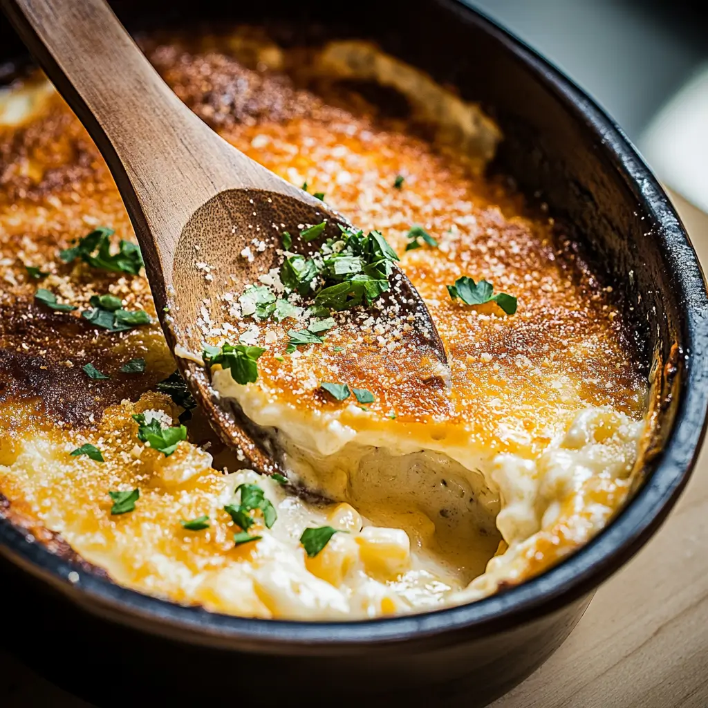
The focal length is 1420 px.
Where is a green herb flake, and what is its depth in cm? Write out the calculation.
Pixel: (104, 254)
Edge pixels: (60, 251), (142, 260)
Apparent size = √((142 - 60)² + (260 - 251)²) = 82 px
Physical size ≈ 2.2 cm
Distance = focal length · physical size / apparent size = 1420 · 2.2 / 82 = 38.1 cm
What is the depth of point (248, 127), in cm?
42.4
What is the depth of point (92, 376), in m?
0.350
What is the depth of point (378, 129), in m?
0.429
